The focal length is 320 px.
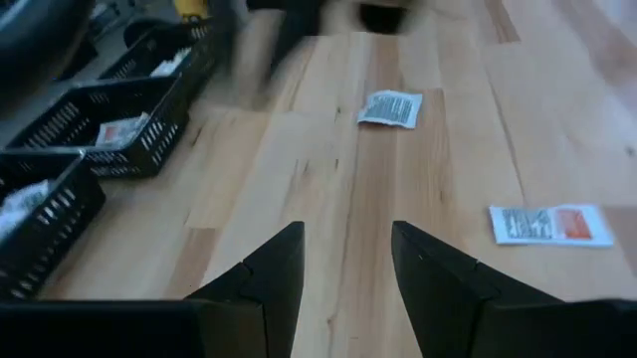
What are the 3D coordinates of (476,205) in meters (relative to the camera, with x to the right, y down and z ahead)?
(0.111, 0.017, 0.228)

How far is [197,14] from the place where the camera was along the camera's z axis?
0.499 meters

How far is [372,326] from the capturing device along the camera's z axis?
0.188 meters

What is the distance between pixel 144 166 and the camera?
11.98 inches

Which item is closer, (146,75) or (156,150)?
(156,150)

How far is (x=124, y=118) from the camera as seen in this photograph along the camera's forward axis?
388 millimetres

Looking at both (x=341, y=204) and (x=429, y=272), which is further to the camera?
(x=341, y=204)

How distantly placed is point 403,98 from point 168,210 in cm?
24.5

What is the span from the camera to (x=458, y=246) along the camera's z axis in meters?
0.211

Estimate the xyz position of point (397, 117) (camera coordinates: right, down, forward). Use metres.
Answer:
(0.072, -0.060, 0.303)

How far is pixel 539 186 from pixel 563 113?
88 millimetres

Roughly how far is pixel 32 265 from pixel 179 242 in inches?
4.40

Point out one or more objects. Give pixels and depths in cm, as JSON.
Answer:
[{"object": "packets", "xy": [391, 107], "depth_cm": 31.1}]

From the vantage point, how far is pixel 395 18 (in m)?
0.197

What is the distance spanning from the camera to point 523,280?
18.8 centimetres

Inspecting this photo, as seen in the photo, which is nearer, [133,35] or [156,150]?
[156,150]

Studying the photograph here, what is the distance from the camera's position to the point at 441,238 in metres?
0.217

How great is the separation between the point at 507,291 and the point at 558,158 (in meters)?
0.233
